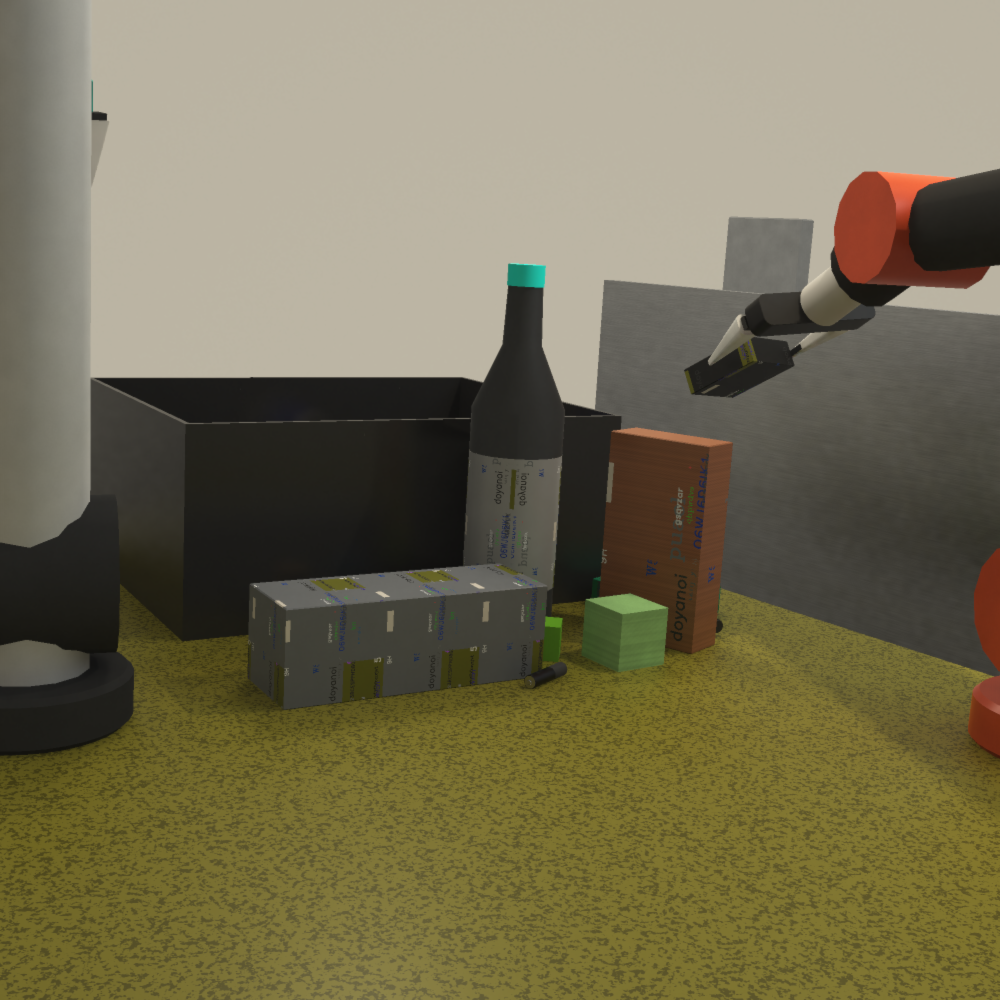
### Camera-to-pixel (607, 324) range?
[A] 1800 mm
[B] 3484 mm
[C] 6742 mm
[A] 1800 mm

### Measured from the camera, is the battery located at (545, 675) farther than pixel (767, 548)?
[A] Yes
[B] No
[B] No

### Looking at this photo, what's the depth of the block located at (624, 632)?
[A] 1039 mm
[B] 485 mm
[A] 1039 mm

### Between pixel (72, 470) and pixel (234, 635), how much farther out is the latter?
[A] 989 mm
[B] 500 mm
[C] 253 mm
[C] 253 mm

